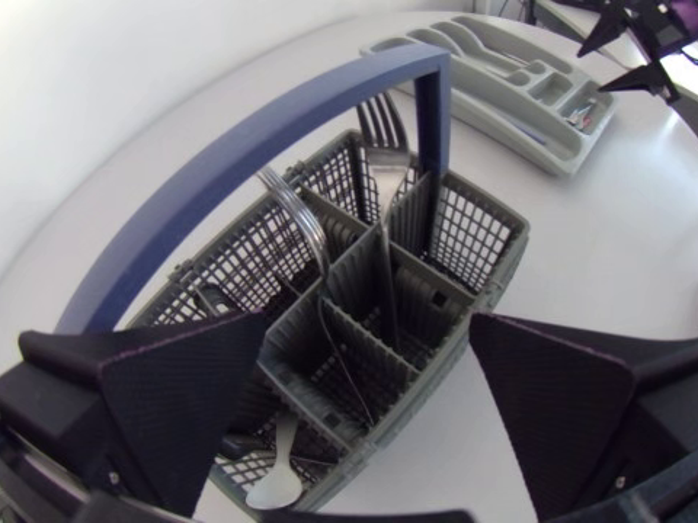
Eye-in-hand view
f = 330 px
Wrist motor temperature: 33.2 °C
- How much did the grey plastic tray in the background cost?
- Can't tell from the photo.
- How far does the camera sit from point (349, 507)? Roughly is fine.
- 21 cm
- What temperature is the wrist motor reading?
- The wrist motor is reading 33.2 °C.
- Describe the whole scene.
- A dark grey cutlery basket with a blue handle stands on a white table, holding metal forks and a white utensil. Behind it is a light grey tray with several compartments. Black gripper fingers are visible on both sides in the foreground.
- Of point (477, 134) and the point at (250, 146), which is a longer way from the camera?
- point (477, 134)
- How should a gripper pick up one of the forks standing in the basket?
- Grip it firmly near the top and lift it straight up so it doesn't catch on the dividers.
